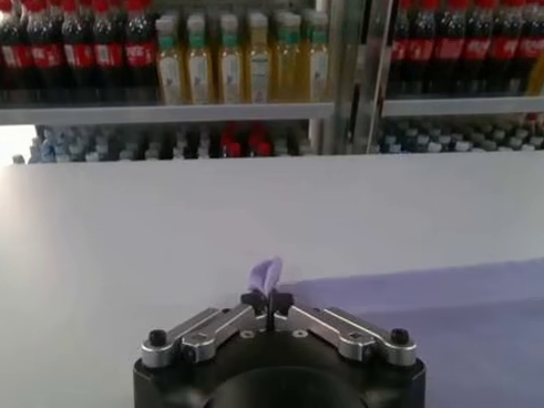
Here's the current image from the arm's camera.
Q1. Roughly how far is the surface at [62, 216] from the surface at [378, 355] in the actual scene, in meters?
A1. About 0.278 meters, straight-line.

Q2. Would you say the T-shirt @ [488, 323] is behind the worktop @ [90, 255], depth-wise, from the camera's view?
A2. no

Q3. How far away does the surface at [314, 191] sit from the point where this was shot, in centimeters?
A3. Roughly 36.5 centimeters from the viewpoint.

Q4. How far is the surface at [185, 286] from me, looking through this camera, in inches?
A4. About 9.6 inches from the camera.

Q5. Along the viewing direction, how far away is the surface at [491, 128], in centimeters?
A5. The depth is 124.9 centimeters.

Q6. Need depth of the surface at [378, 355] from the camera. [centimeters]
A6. The surface at [378, 355] sits about 16.7 centimeters away.

